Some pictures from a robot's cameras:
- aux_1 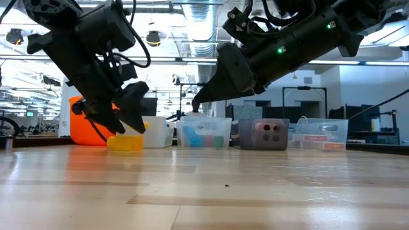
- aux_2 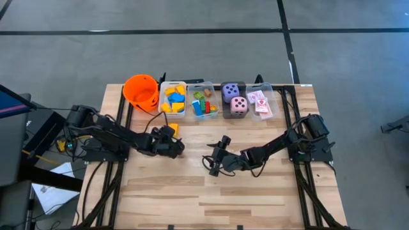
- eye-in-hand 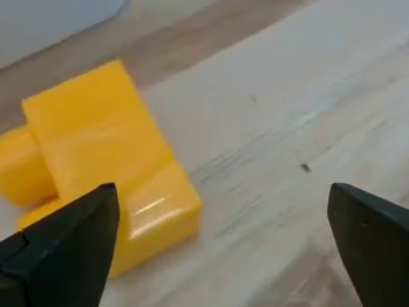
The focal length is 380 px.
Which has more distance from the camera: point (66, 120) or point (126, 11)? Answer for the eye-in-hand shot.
Point (126, 11).
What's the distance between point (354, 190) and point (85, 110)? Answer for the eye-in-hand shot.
8.8 cm.
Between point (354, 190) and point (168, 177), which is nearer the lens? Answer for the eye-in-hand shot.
Point (354, 190).
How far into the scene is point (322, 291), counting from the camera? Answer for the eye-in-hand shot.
13.9 cm.
